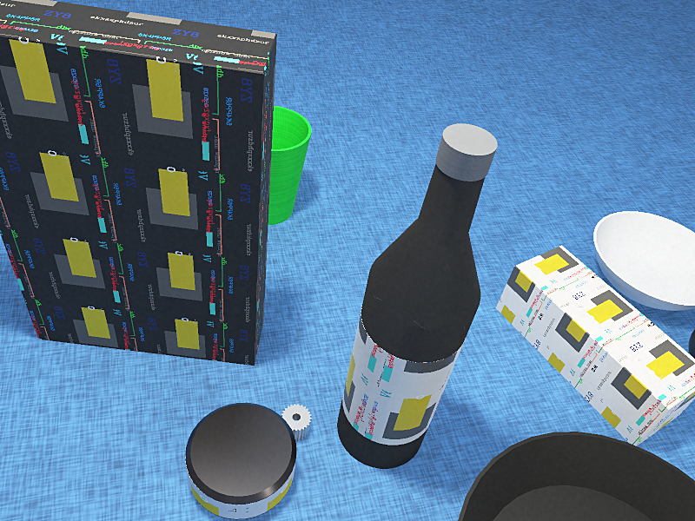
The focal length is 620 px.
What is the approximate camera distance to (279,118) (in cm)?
69.1

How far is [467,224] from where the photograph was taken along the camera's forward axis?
0.361 meters

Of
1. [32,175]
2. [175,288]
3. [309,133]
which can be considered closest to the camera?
[32,175]

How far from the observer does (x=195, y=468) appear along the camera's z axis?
0.460 meters

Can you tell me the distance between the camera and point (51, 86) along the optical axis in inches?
14.98

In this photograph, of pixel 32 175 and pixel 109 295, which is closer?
pixel 32 175

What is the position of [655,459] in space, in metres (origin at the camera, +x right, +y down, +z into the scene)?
(0.251, 0.162, 0.504)

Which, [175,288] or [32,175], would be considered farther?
[175,288]

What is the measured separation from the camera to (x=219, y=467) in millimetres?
462

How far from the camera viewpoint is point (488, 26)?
1.193 meters

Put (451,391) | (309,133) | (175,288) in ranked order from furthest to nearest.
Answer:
(309,133) → (451,391) → (175,288)

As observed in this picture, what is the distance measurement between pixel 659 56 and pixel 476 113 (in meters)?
0.502

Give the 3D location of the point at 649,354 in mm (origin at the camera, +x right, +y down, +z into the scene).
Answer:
(271, 85, 554)

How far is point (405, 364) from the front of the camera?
414mm

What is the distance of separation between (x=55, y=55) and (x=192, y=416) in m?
0.305

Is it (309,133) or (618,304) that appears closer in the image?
(618,304)

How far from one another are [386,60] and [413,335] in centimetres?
75.3

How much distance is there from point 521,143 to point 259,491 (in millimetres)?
651

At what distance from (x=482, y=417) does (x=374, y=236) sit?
0.249m

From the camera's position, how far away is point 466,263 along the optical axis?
1.244 ft

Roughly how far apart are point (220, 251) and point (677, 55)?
1.119 meters

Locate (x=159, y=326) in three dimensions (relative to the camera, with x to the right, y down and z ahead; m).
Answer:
(-0.164, 0.057, 0.539)

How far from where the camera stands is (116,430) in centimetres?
51.1
